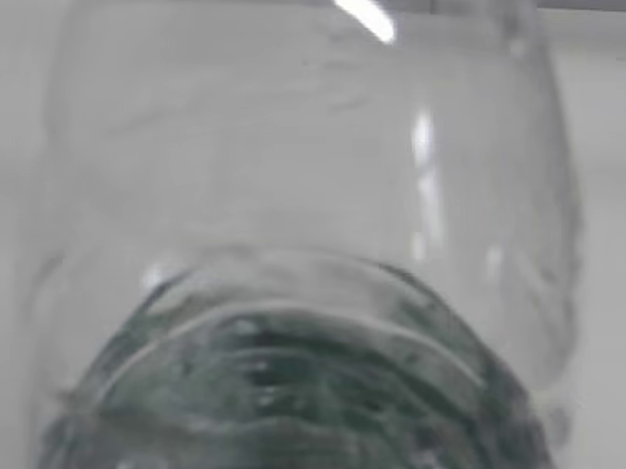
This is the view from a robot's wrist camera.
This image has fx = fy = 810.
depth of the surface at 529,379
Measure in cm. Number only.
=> 25.1
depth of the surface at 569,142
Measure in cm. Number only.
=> 39.4
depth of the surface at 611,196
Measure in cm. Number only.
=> 34.9
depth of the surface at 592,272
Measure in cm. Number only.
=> 30.0
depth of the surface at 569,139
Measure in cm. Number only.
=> 39.8
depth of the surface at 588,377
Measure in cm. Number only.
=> 25.0
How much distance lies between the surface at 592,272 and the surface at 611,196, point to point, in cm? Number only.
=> 6.2
